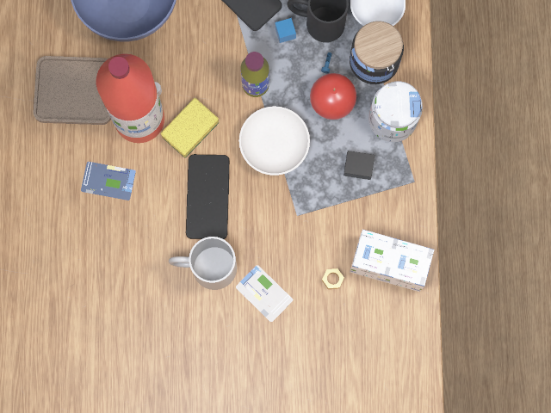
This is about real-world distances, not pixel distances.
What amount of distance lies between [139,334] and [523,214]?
1254 millimetres

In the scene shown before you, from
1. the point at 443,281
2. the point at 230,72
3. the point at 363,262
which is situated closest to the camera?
the point at 363,262

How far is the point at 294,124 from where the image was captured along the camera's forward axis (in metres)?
2.248

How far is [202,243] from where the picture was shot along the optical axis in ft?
7.073

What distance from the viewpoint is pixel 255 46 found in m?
2.287

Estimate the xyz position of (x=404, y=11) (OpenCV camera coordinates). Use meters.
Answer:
(0.223, -0.338, 2.274)

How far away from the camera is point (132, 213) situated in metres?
2.235

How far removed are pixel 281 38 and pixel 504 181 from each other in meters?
1.059

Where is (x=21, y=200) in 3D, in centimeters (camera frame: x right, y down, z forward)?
(-43.3, -1.1, 223.9)

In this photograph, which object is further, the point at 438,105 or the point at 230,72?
the point at 438,105

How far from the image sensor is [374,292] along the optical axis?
2.211 meters

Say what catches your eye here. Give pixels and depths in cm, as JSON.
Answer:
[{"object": "bottle", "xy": [131, 97], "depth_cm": 201.4}, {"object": "phone", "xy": [207, 196], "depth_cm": 223.3}]

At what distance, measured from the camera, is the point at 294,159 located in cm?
223.8

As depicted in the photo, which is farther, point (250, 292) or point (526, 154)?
point (526, 154)

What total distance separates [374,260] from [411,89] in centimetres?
28.8

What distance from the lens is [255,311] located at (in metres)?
2.205

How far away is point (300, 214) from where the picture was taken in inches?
87.90

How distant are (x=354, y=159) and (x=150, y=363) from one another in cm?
48.5
